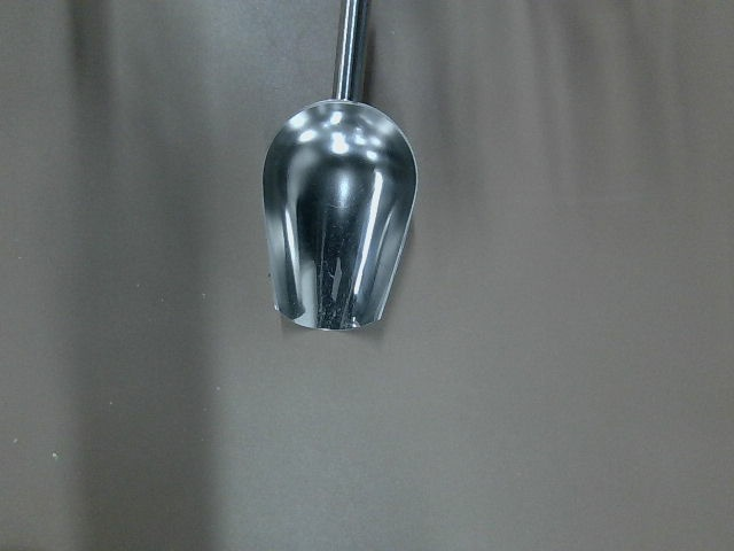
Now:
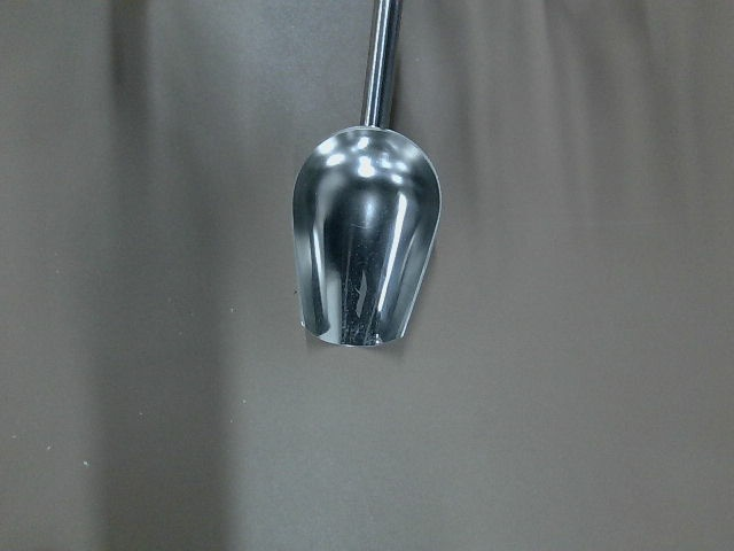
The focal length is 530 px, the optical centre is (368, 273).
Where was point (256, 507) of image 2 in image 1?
[233, 497]
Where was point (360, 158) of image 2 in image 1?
[333, 135]
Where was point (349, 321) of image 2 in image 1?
[325, 305]
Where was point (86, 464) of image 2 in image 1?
[55, 456]
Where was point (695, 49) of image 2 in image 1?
[678, 20]
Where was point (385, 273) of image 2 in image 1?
[362, 254]
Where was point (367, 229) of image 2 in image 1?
[342, 208]
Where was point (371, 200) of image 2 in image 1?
[345, 178]
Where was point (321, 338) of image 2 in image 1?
[296, 321]
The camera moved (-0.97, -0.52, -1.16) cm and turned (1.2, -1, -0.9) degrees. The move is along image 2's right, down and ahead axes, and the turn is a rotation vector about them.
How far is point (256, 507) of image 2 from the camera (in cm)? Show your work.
In image 1: (233, 497)
Lens distortion: small
Corrected for the turn = (233, 497) rotated by (-1.2, 1, 0.9) degrees = (238, 507)
Parallax in x = 238 - 256 = -18 px
Pixels from centre = 238 - 368 = -130 px
Depth = (focal length * move right - pixels from centre * move ahead) / parallax = (530 * (-0.97) - (-130) * (-1.16)) / (-18) = (-514.1 - 150.8) / (-18) = -664.9 / (-18) = 36.9 cm
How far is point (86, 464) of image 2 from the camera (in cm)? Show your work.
In image 1: (55, 456)
Lens distortion: small
Corrected for the turn = (55, 456) rotated by (-1.2, 1, 0.9) degrees = (62, 462)
Parallax in x = 62 - 86 = -24 px
Pixels from centre = 62 - 368 = -306 px
Depth = (focal length * move right - pixels from centre * move ahead) / parallax = (530 * (-0.97) - (-306) * (-1.16)) / (-24) = (-514.1 - 354.96) / (-24) = -869.06 / (-24) = 36.2 cm
